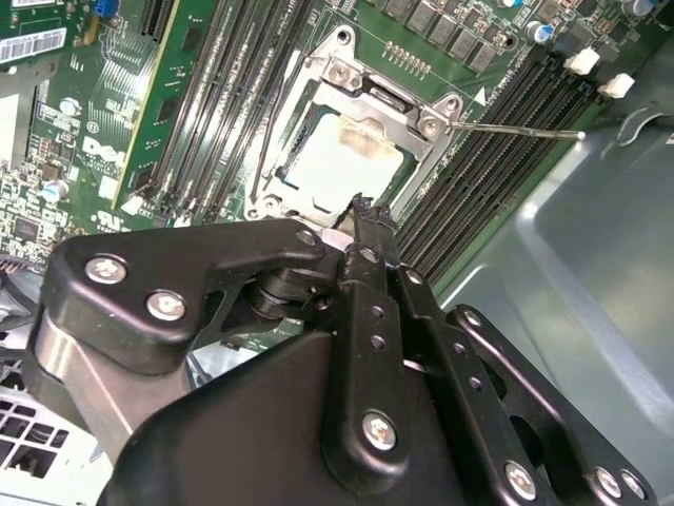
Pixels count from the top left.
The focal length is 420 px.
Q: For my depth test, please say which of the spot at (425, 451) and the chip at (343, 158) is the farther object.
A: the chip at (343, 158)
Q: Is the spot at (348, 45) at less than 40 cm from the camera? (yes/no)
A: yes
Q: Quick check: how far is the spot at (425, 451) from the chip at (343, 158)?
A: 14.4 cm
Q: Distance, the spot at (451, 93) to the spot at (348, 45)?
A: 5.0 cm
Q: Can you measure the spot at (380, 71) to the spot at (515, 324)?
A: 12.7 cm
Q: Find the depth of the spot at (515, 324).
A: 18.9 cm
